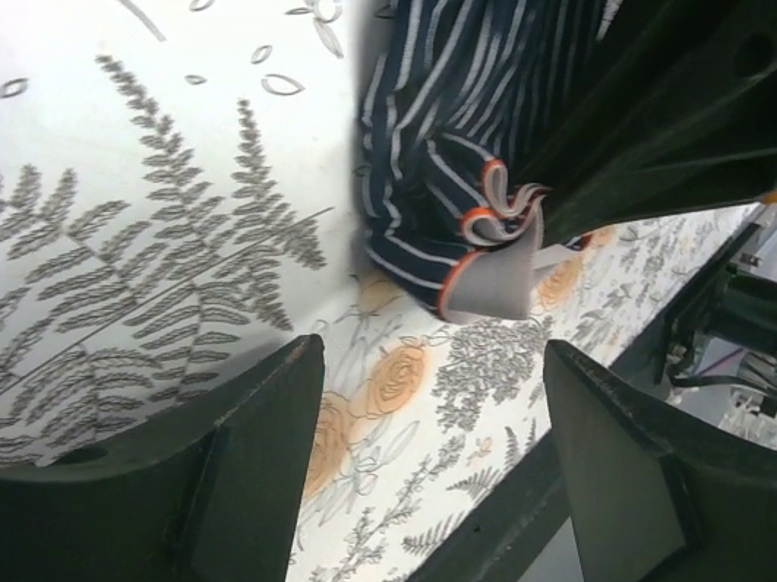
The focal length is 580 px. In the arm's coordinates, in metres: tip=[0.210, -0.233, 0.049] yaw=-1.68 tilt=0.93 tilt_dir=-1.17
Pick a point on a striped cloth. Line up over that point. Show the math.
Striped cloth: pixel (496, 5)
Where the gripper would land: (346, 309)
Error right in the image ≈ 0.038 m
Error up in the image ≈ 0.081 m
Image right, in the arm's axes = (cos(yaw), sin(yaw)) = (cos(-1.68), sin(-1.68)) = (-0.109, -0.994)
Image up, in the arm's axes = (-sin(yaw), cos(yaw)) = (0.994, -0.109)
Move = error right × image right + error up × image up = 0.038 × (-0.109, -0.994) + 0.081 × (0.994, -0.109) = (0.076, -0.047) m
New position = tip + move = (0.210, -0.233) + (0.076, -0.047) = (0.286, -0.280) m
Length of the move = √(0.076² + (-0.047)²) = 0.089 m
Lined up before moving (within 0.02 m)? 0.089 ≥ 0.02, so no
